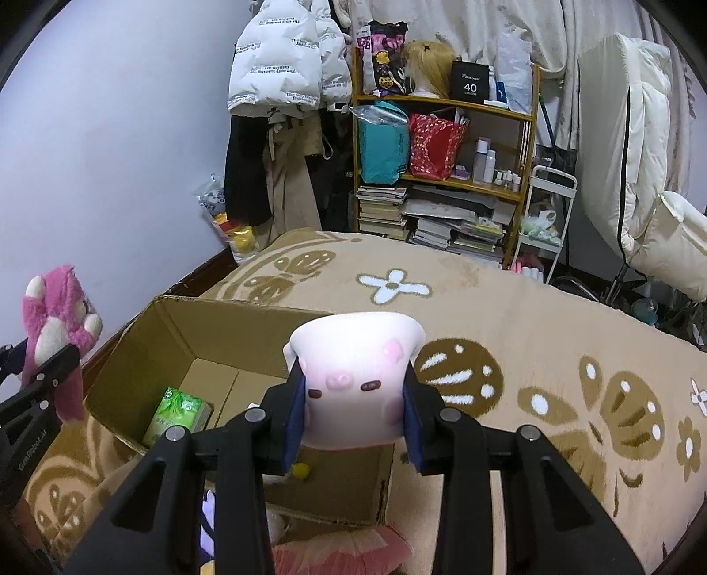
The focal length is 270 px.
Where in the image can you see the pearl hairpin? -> no pearl hairpin in view
Give a pixel on an open cardboard box, and its distance along the optical axis in cm. -> column 177, row 341, 26.6 cm
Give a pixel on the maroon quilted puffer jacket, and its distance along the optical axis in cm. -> not found
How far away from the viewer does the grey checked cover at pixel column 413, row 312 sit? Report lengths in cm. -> not in view
Tell which is farther away: the point at column 520, row 375 or the point at column 525, row 288. -> point at column 525, row 288
Please give distance of the point at column 123, row 254 from the point at column 393, row 281. Report lengths in cm. -> 102.1
